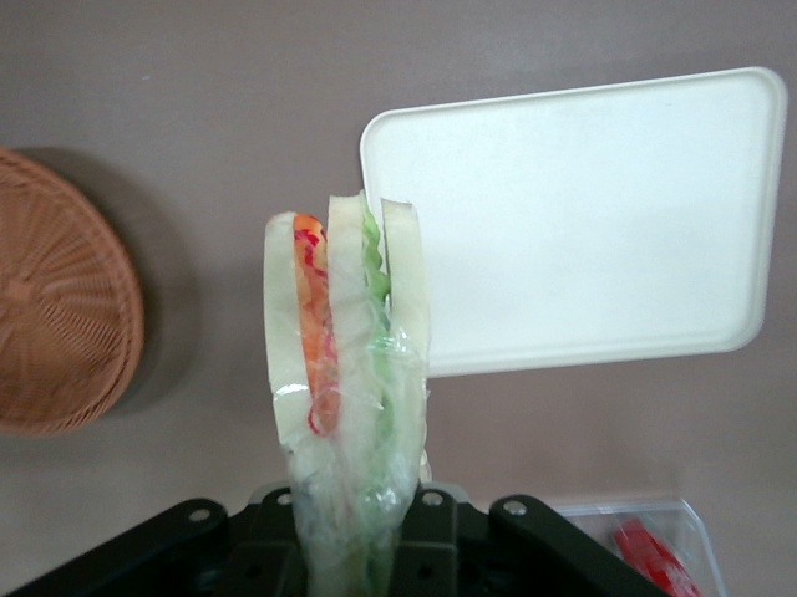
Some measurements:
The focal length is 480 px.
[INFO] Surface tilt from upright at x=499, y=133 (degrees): 89
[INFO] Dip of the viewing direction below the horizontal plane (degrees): 73
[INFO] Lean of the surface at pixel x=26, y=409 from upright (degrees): 44
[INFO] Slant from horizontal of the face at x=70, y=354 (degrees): 6
